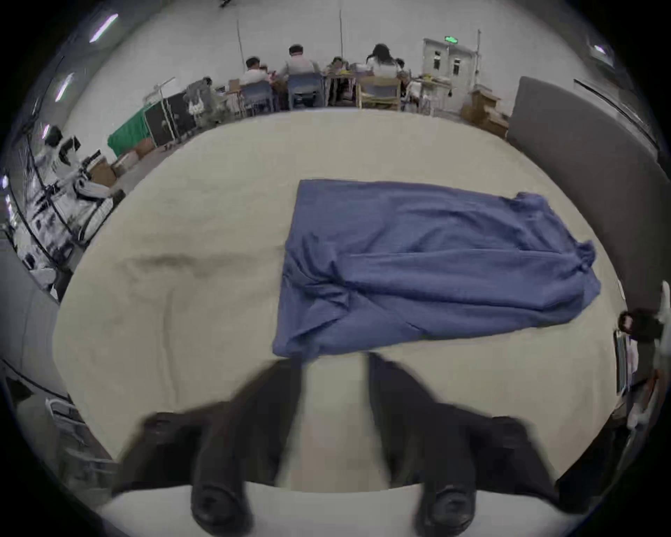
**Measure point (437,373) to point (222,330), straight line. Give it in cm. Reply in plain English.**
The distance separating point (437,373) and point (222,330) is roughly 22.3 centimetres.

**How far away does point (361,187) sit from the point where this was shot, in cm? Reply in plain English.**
Point (361,187) appears at a camera distance of 31.9 centimetres.

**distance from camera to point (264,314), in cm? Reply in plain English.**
Point (264,314) sits 19.8 centimetres from the camera.

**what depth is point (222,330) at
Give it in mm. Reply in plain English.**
The camera sees point (222,330) at a depth of 186 millimetres.

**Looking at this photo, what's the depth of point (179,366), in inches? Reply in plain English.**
Along the camera's viewing axis, point (179,366) is 6.2 inches out.

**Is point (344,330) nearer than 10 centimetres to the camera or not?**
no

